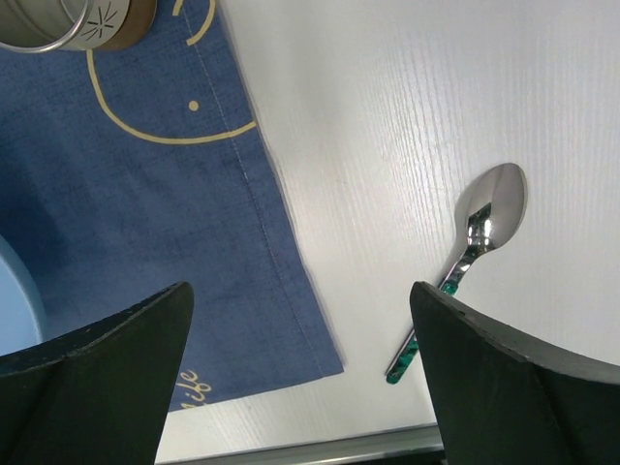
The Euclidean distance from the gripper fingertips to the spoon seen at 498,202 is 19.4 cm.
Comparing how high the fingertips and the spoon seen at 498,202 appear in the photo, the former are lower.
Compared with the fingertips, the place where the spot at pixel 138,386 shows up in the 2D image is lower.
